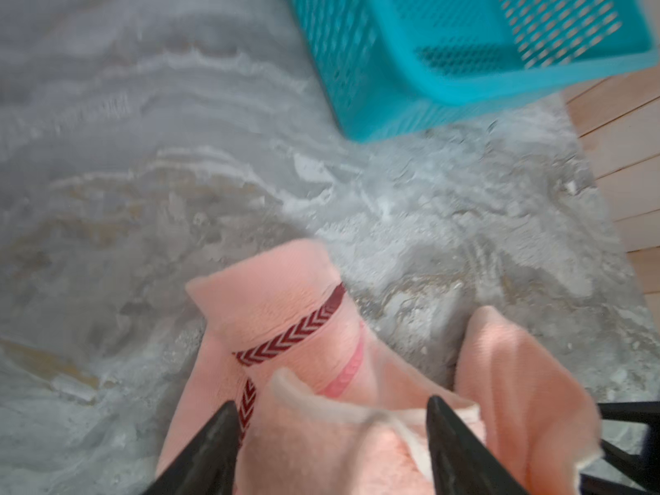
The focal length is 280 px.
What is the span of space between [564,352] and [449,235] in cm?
18.3

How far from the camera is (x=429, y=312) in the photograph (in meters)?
0.233

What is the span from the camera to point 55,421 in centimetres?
13.4

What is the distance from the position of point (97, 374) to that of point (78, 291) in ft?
0.139

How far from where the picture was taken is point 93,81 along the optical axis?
17.2 cm

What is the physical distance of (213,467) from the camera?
0.235ft

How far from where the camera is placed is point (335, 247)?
21.1cm

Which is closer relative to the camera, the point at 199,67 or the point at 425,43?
the point at 199,67

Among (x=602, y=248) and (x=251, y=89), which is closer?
(x=251, y=89)

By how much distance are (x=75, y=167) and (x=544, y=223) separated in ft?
1.402

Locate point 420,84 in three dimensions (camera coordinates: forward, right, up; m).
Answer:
(0.128, 0.042, 0.069)

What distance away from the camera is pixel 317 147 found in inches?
8.77

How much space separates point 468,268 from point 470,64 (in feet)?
0.735

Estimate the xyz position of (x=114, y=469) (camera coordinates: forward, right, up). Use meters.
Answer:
(0.138, -0.109, -0.105)

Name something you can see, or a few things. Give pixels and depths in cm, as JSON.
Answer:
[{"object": "teal basket", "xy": [479, 56], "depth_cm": 33.1}]

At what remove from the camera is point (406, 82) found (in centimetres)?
12.9

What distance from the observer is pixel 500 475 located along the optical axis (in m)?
0.059
